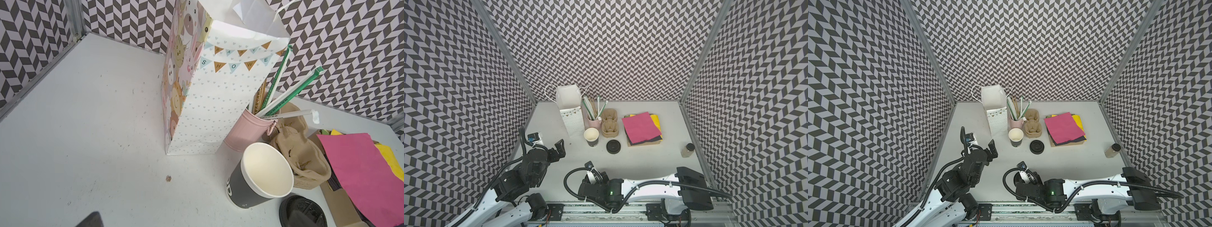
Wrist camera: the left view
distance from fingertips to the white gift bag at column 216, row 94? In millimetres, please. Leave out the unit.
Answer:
211
